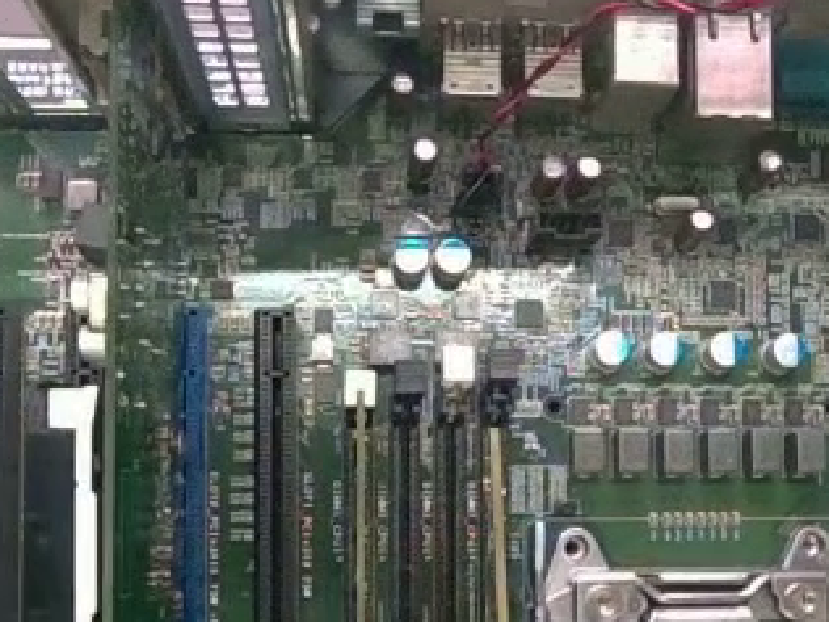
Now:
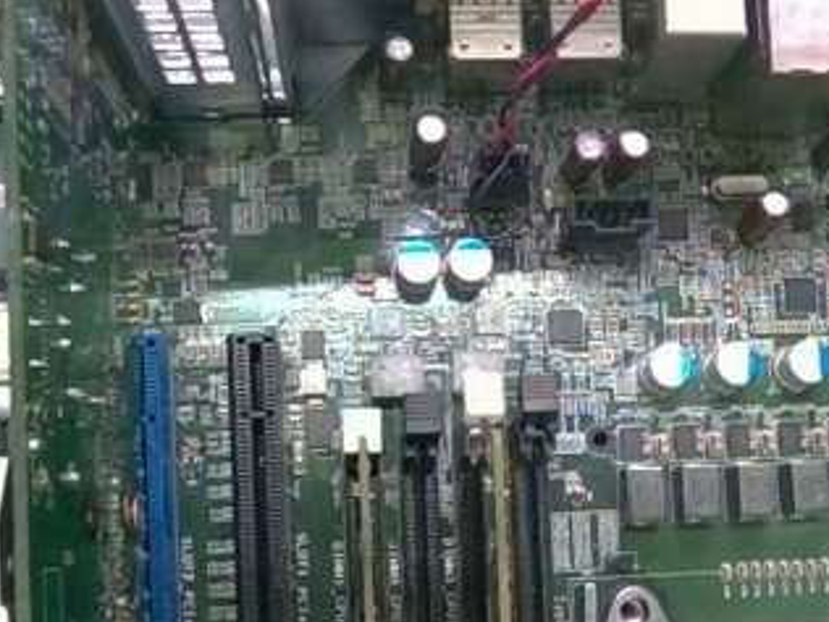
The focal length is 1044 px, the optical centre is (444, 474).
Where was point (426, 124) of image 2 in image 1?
[421, 145]
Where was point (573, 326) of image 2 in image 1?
[535, 313]
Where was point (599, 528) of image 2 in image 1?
[550, 479]
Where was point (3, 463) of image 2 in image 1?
[95, 390]
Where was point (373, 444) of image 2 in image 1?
[369, 399]
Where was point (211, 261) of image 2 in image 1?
[242, 248]
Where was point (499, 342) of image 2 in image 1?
[475, 324]
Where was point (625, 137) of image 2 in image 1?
[582, 162]
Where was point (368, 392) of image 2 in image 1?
[366, 360]
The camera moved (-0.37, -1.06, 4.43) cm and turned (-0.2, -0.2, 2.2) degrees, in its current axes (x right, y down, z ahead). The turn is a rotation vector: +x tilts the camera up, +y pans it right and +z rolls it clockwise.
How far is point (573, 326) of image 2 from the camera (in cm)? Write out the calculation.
Match in image 1: (535, 313)
Lens distortion: small
With the camera's turn undone = (535, 313) rotated by (0.2, 0.2, -2.2) degrees = (532, 306)
Parallax in x = 532 − 573 = -41 px
Pixels from centre = 532 − 444 = 88 px
Depth = (focal length × move right − pixels from centre × move ahead) ÷ parallax = (1044 × (-0.37) − 88 × 4.43) ÷ (-41) = (-386.28 − 389.84) ÷ (-41) = -776.12 ÷ (-41) = 18.9 cm
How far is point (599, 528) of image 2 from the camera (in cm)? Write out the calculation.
Match in image 1: (550, 479)
Lens distortion: small
With the camera's turn undone = (550, 479) rotated by (0.2, 0.2, -2.2) degrees = (554, 471)
Parallax in y = 471 − 528 = -57 px
Pixels from centre = 471 − 474 = -3 px
Depth = (focal length × move down − pixels from centre × move ahead) ÷ parallax = (1044 × (-1.06) − (-3) × 4.43) ÷ (-57) = (-1106.64 − (-13.29)) ÷ (-57) = -1093.35 ÷ (-57) = 19.2 cm
